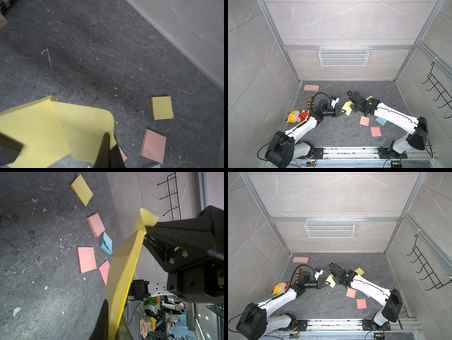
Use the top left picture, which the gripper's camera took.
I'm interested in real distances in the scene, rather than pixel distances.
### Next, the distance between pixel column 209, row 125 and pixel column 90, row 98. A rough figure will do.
53 cm

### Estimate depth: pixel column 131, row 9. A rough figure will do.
41 cm

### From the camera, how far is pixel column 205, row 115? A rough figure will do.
43 cm

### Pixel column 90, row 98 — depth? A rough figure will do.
29 cm

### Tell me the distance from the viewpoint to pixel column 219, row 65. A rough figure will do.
44 cm

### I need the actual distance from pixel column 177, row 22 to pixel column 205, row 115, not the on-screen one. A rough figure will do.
40 cm

